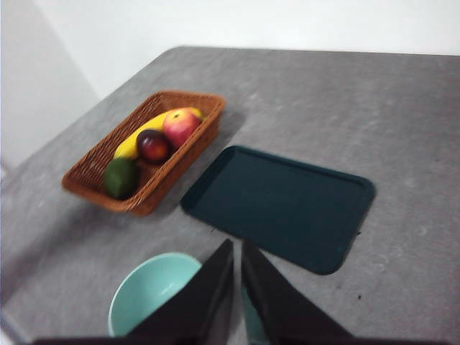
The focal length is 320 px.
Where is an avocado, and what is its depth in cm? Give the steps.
Location: (120, 177)
Opposite edges: (103, 178), (138, 178)
Apparent span = 138 − 103 = 35 px
Actual span ≈ 5.7 cm
Distance from the camera = focal length × actual span / apparent span = 320 × 5.7 / 35 = 52.1 cm
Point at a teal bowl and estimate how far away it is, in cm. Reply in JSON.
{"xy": [146, 290], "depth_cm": 41.0}
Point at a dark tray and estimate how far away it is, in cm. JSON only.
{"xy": [279, 205], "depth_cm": 48.0}
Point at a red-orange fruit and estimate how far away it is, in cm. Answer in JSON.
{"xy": [180, 126], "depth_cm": 57.8}
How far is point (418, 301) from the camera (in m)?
0.348
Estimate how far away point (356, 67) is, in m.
0.680
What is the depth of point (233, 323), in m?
0.383
